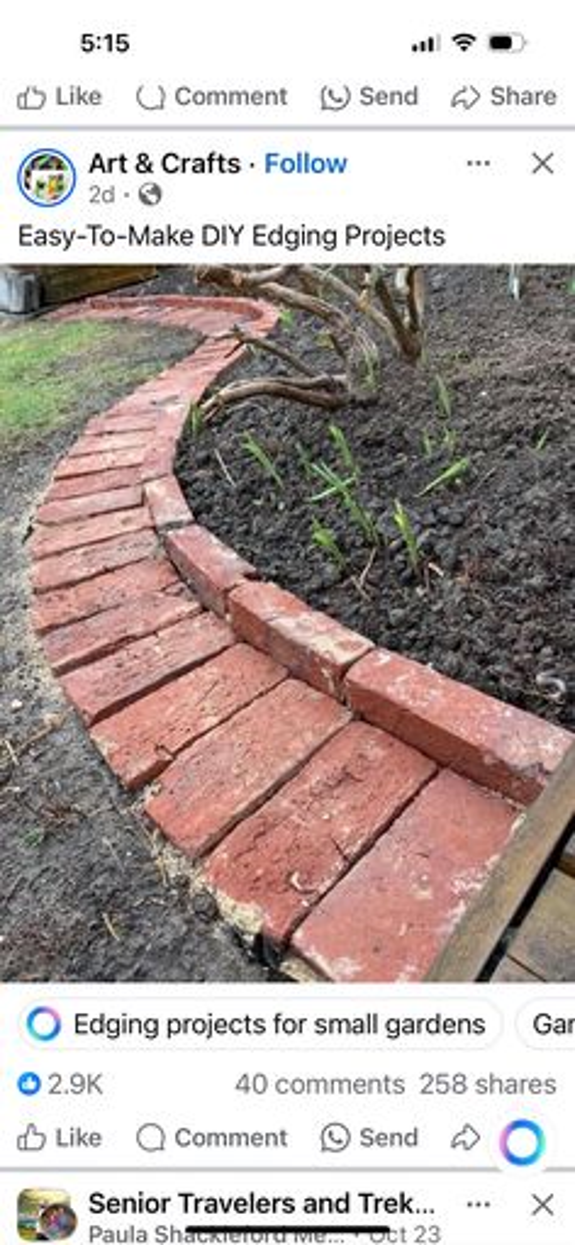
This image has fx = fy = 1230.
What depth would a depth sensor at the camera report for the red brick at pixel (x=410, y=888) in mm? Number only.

849

